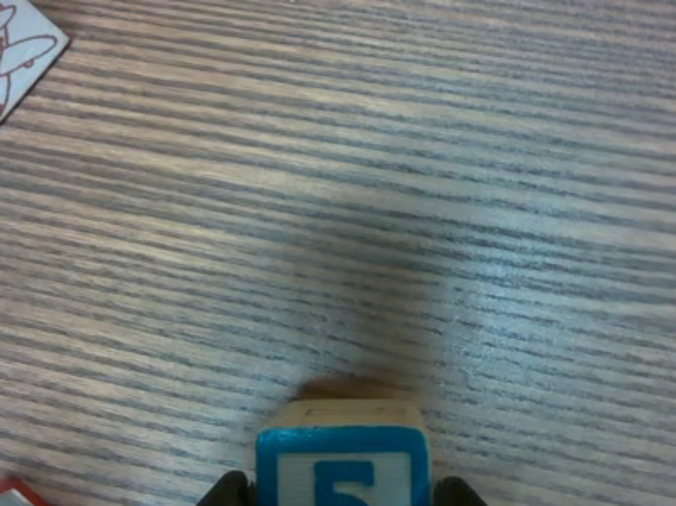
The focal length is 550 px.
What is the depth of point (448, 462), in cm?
12.3
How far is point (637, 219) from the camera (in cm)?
12.3
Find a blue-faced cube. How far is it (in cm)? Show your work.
Location: (341, 447)
Endpoints: (256, 500), (429, 500)
Size in pixels = 429 − 256 = 173 px
Actual size ≈ 2.8 cm
Depth = focal length × actual size ÷ size in pixels = 550 × 2.8 ÷ 173 = 8.9 cm
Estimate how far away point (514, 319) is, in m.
0.124
